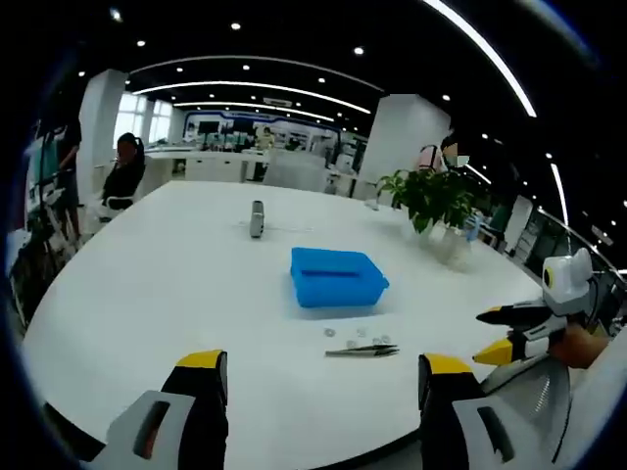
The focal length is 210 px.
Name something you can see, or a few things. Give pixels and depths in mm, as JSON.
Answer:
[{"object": "tweezers", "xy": [363, 350], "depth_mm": 290}, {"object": "white tabletop", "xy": [176, 284], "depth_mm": 306}, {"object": "blue container", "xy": [337, 276], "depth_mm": 454}]

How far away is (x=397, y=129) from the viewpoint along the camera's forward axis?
2922 mm

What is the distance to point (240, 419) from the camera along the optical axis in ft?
0.523

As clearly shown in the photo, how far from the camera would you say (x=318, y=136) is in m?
4.859

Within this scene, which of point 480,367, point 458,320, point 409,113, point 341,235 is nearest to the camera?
point 480,367

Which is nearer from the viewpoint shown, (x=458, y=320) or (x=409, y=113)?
(x=458, y=320)

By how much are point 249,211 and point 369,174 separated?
3.329 metres

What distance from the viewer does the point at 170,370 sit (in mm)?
176

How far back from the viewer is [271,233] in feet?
1.878

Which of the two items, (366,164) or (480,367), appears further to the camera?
(366,164)

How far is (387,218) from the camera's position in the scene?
1.024 m

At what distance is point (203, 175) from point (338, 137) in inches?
156.86

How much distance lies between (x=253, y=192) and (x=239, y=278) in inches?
26.50

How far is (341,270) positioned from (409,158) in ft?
10.419

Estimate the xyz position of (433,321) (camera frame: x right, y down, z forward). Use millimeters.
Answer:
(231, 141, 380)

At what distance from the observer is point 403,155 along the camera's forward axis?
9.635 ft

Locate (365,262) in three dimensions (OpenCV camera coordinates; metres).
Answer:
(0.090, 0.017, 0.447)

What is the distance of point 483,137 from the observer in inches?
107.07
